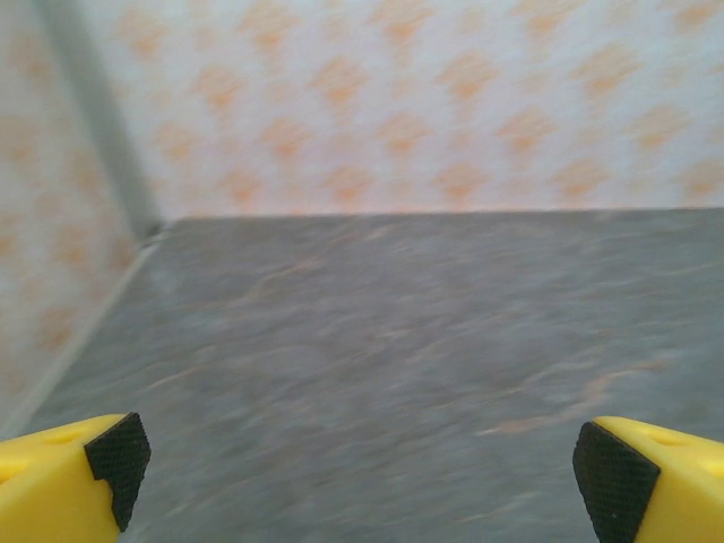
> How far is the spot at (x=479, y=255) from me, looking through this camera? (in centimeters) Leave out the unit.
49.2
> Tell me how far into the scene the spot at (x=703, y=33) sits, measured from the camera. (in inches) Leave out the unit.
17.2
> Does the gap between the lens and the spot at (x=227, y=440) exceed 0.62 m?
no
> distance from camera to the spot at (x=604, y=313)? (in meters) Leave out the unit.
0.407
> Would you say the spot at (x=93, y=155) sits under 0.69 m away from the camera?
yes
